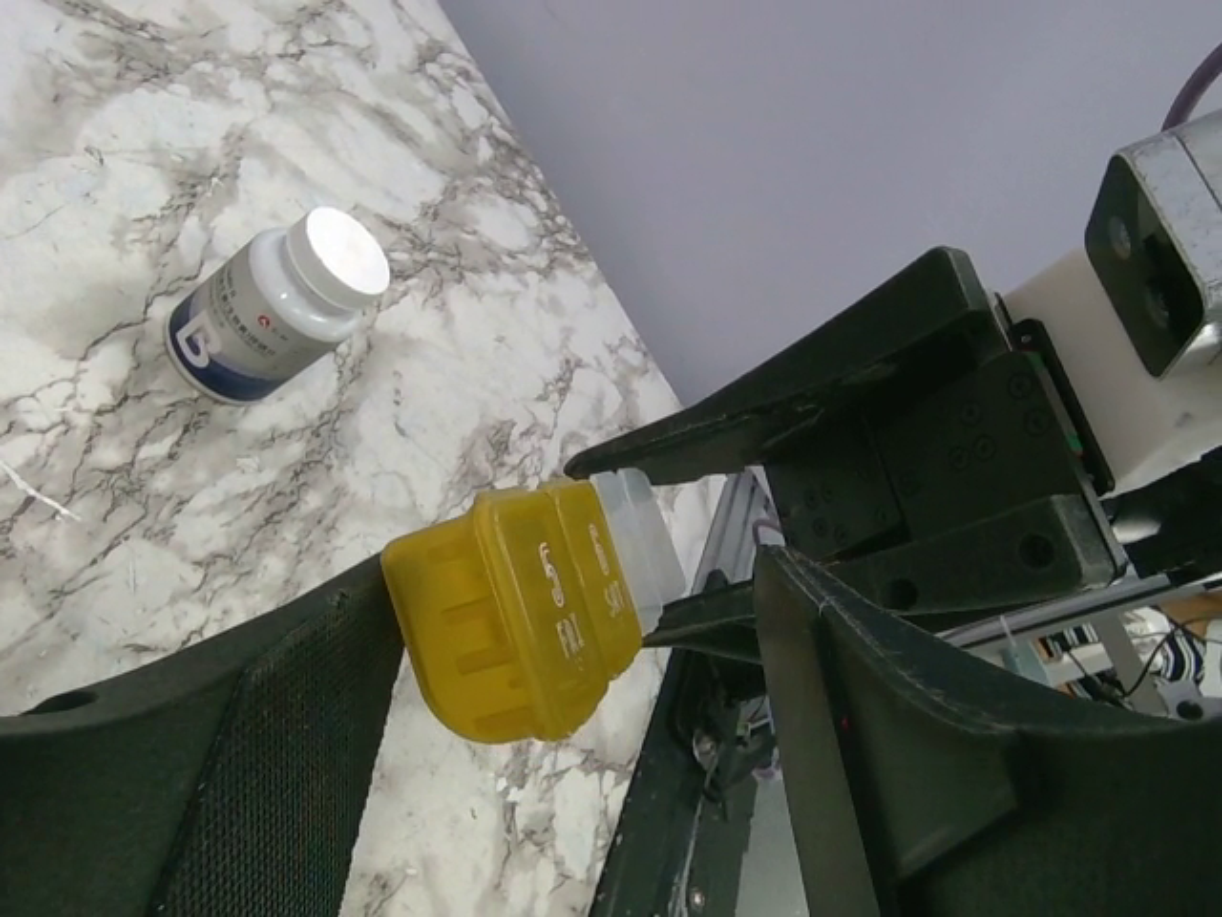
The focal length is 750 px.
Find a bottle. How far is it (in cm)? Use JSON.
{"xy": [287, 300], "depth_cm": 27.8}
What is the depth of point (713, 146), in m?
0.707
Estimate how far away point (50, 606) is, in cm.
23.3
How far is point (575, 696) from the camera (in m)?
0.125
